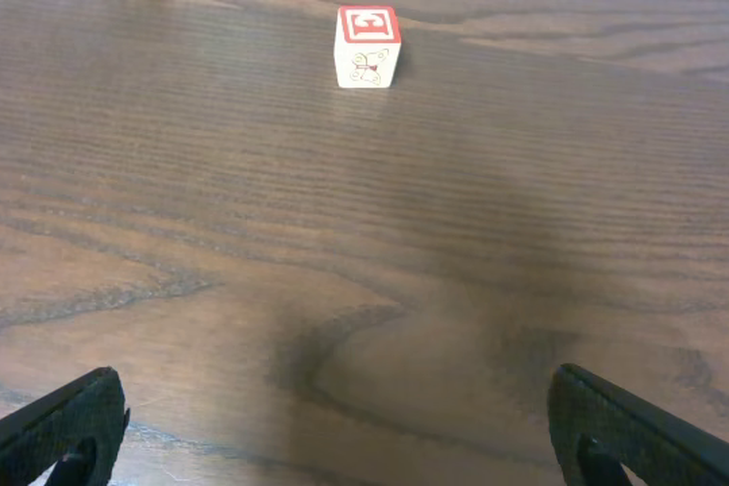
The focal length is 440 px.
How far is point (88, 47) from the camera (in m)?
0.25
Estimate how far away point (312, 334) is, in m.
0.18
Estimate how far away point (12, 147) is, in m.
0.21
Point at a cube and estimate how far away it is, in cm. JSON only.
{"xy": [367, 45], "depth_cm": 22.3}
